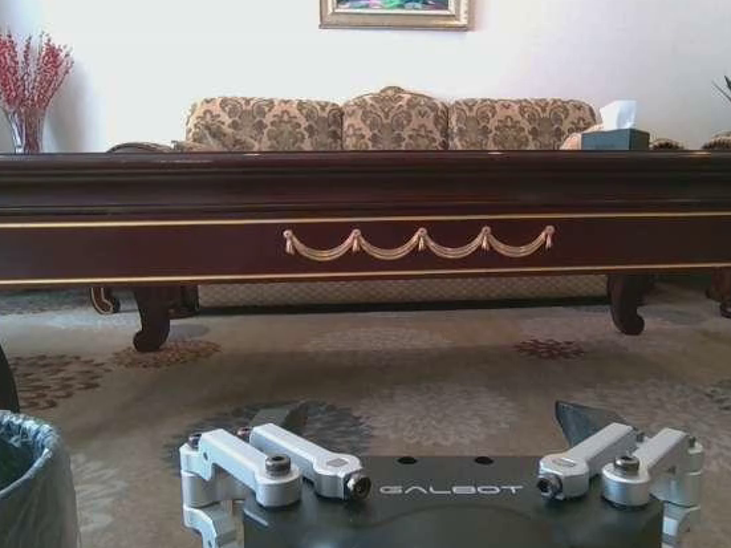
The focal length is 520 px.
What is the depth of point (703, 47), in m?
2.901
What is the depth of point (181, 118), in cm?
274.7
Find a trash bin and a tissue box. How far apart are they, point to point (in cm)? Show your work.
Trash bin: pixel (35, 536), depth: about 33.3 cm
Tissue box: pixel (618, 138), depth: about 119.1 cm
Gap across the image: about 88.8 cm
Depth gap = 119.1 - 33.3 = 85.8 cm
Total distance = sqrt(gap across the image^2 + depth gap^2) = sqrt(88.8^2 + 85.8^2) = 123.5 cm
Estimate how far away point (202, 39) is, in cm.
268.8
